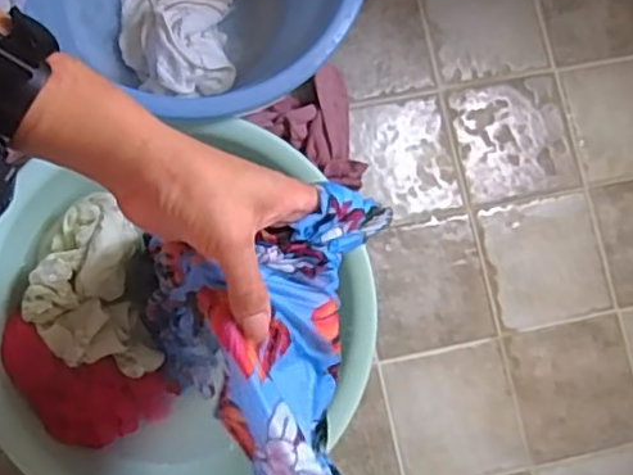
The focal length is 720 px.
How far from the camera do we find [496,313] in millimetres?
909

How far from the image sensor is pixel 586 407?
0.92 metres

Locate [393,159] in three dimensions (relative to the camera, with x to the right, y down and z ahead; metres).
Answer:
(0.089, -0.096, 0.896)

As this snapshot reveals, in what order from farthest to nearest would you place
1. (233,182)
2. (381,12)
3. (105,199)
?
(381,12) → (105,199) → (233,182)

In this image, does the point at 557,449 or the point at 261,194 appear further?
the point at 557,449

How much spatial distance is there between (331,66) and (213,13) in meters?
0.15

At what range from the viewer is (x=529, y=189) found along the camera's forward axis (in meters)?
0.94

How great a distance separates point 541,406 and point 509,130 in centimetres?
33.0

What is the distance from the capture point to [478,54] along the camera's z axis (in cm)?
92.8

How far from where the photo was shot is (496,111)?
0.94m

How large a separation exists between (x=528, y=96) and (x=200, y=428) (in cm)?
57.0

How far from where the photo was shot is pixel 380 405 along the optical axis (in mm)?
854

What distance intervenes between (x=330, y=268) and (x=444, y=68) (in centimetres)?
58.5

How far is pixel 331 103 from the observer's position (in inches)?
33.15

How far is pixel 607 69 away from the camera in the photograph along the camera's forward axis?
3.193 ft

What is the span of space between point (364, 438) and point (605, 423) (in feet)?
0.94

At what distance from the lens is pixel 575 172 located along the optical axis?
0.95 metres

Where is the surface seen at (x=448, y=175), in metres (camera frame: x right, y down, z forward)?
(0.156, -0.078, 0.917)

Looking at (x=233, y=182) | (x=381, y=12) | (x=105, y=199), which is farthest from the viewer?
(x=381, y=12)

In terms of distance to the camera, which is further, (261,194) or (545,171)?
(545,171)

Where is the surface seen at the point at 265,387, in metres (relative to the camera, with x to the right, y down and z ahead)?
(-0.027, 0.075, 0.367)

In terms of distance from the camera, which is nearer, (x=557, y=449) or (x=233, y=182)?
(x=233, y=182)

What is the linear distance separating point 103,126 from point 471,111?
0.67m
